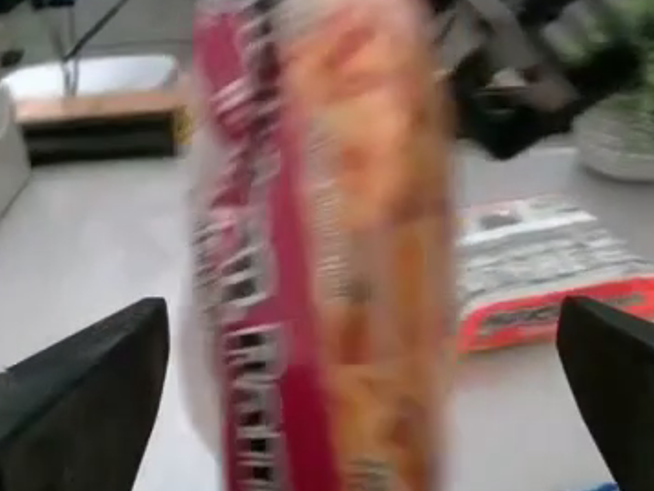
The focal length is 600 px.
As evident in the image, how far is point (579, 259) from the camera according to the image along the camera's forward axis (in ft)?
1.131

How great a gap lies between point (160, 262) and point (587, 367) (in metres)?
0.357

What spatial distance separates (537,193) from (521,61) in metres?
0.294

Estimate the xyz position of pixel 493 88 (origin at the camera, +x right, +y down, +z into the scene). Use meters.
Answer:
(0.055, -0.051, 0.195)

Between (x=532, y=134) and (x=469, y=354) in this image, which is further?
(x=469, y=354)

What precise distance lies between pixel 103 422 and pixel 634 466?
7.7cm

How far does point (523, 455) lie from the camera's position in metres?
0.281

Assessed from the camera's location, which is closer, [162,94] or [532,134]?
[532,134]

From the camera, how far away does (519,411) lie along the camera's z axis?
0.988ft

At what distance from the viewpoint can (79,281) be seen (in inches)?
16.02

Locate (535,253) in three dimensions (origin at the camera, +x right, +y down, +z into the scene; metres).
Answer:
(0.122, 0.005, 0.351)

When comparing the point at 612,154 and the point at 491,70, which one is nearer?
the point at 491,70

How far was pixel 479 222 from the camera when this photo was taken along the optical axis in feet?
1.240

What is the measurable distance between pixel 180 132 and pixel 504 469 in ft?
1.350

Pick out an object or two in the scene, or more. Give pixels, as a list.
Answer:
- raised packet (319, 244)

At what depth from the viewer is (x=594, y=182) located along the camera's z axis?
1.519ft

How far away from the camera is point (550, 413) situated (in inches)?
11.76

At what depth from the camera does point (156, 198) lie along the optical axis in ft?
1.600
